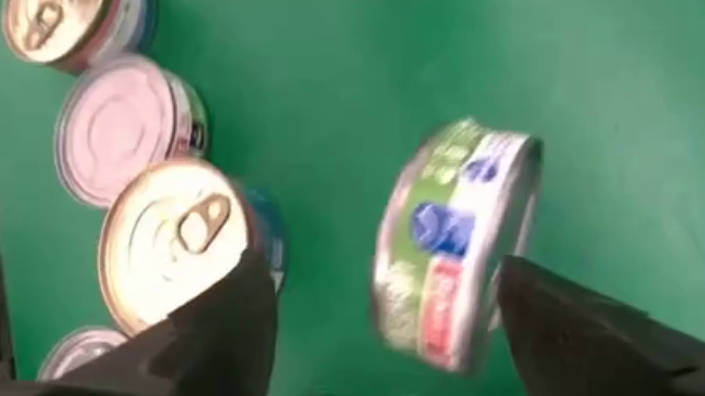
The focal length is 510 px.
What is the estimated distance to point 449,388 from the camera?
8.42 inches

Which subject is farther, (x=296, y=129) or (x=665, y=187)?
(x=296, y=129)

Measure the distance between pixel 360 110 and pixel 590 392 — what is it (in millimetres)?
191

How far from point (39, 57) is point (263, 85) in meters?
0.135

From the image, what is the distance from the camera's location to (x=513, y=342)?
10.0cm

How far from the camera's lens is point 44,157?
1.095 feet

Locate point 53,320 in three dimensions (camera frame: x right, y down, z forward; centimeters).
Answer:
(-18.3, 7.5, 30.7)

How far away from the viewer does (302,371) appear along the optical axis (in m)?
0.240

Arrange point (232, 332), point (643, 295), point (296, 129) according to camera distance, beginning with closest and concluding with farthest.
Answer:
1. point (232, 332)
2. point (643, 295)
3. point (296, 129)

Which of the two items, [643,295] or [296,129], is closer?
[643,295]

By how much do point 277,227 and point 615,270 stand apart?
14.8cm

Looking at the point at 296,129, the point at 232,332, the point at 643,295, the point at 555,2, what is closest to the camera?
the point at 232,332

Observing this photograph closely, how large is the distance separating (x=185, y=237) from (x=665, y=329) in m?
0.198

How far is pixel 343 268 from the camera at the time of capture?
24.1 cm

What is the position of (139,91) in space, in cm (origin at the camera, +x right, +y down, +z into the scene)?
(-11.4, -5.7, 26.8)

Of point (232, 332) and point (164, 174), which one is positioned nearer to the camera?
point (232, 332)

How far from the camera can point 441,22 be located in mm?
241

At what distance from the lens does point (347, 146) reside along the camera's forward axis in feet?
0.819

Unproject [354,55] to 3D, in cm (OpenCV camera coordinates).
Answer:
(0.1, -7.2, 25.6)

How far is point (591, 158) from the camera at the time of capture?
0.678 ft

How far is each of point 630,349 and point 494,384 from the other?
153 millimetres

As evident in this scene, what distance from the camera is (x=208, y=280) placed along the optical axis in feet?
0.718

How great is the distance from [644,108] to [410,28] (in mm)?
109
